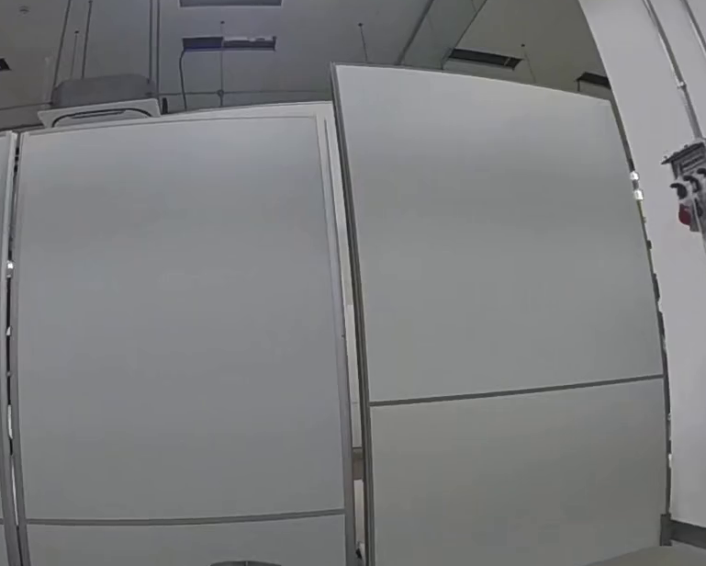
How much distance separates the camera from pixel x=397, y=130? 1.675 m.
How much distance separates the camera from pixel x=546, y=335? 1.643 m.
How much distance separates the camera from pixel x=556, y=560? 1.492 m.
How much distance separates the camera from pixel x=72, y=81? 3.957 m.
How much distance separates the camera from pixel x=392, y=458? 1.433 m.
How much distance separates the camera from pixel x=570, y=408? 1.612 m.
